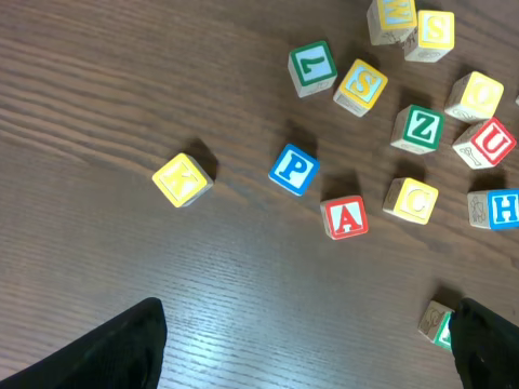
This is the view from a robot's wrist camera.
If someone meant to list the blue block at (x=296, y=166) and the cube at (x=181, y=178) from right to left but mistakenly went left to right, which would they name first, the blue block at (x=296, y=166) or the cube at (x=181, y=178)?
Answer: The cube.
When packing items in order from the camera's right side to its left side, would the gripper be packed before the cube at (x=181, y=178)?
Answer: Yes.
